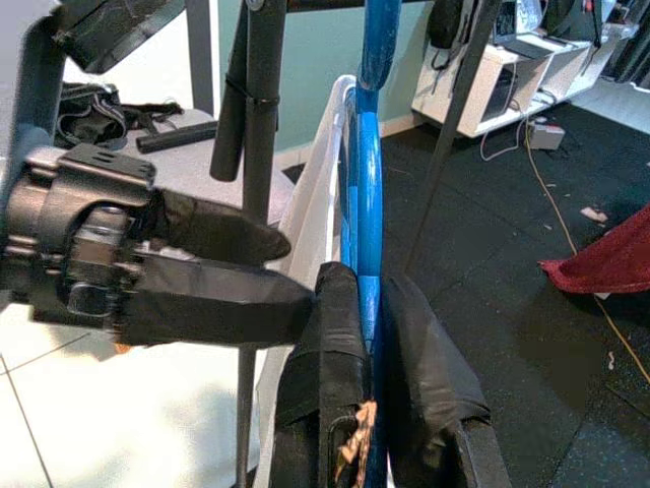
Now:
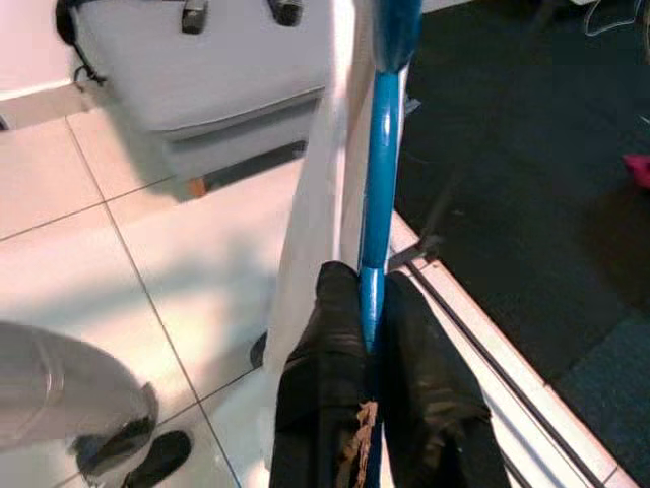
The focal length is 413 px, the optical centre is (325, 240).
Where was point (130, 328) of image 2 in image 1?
out of view
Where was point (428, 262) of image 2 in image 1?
hidden
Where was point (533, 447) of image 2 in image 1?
out of view
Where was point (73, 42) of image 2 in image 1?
out of view
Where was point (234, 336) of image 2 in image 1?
out of view
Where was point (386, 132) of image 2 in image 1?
moved
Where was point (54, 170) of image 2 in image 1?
out of view
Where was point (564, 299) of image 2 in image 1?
[517, 418]
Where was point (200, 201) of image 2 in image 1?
[126, 356]
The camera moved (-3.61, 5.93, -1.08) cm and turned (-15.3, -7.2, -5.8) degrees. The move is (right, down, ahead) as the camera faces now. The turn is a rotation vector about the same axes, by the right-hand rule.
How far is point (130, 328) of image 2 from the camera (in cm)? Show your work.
In image 1: out of view, so can't triangulate
Estimated depth ≈ 84.2 cm
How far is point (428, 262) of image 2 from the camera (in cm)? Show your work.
In image 1: hidden, so can't triangulate
Estimated depth ≈ 97.4 cm
